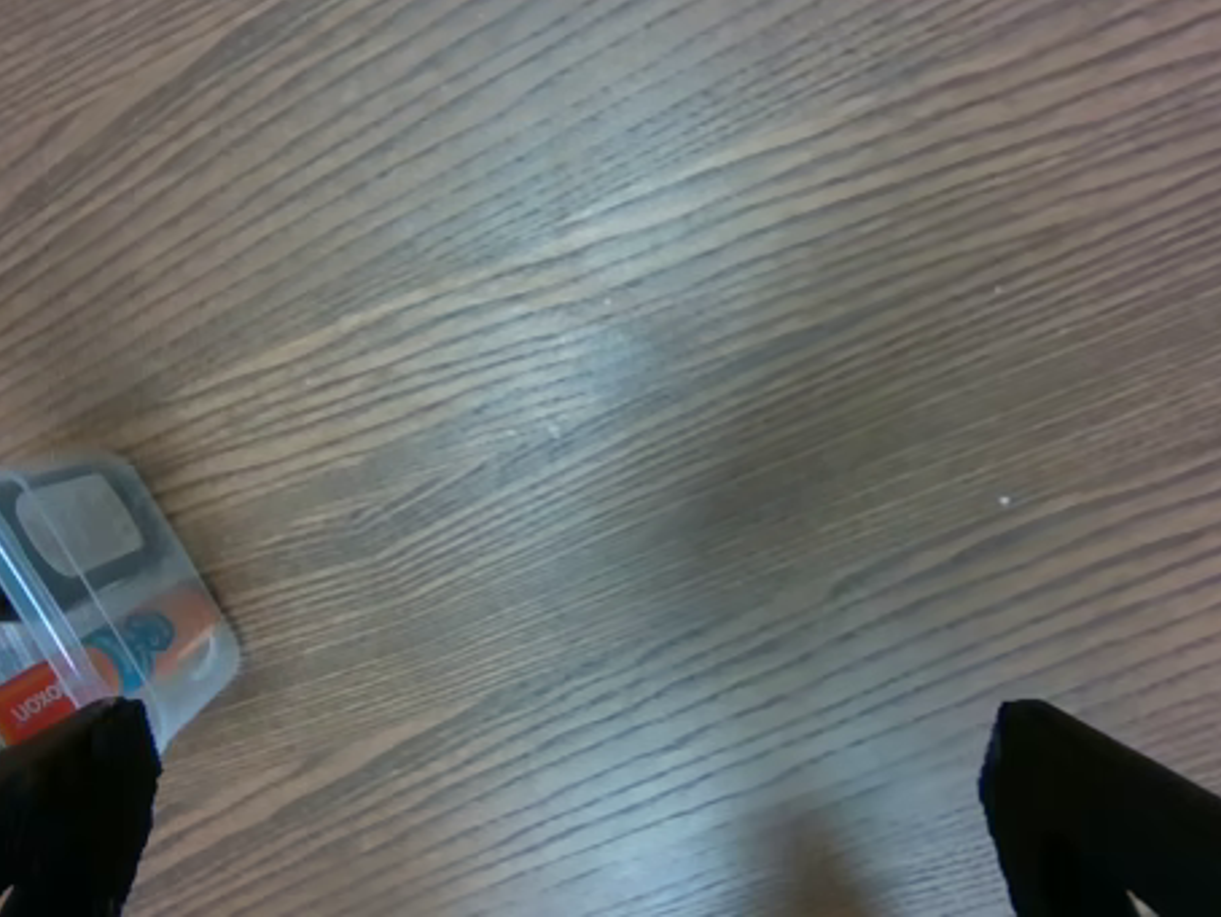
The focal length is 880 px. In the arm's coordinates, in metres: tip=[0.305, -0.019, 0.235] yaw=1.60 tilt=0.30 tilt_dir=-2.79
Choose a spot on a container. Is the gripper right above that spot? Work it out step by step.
Container: pixel (71, 536)
Spot straight below the gripper: (624, 432)
Gap right in the image ≈ -0.193 m
Gap up in the image ≈ -0.033 m
Image right, in the arm's axes = (cos(yaw), sin(yaw)) = (cos(1.60), sin(1.60)) = (-0.029, 1.000)
Image up, in the arm's axes = (-sin(yaw), cos(yaw)) = (-1.000, -0.029)
Move = gap right × image right + gap up × image up = -0.193 × (-0.029, 1.000) + (-0.033) × (-1.000, -0.029) = (0.039, -0.192) m
New position = tip + move = (0.305, -0.019) + (0.039, -0.192) = (0.344, -0.211) m
Distance to move = √(0.039² + (-0.192)²) = 0.196 m
Lined up (within 0.02 m)? 0.196 ≥ 0.02, so no
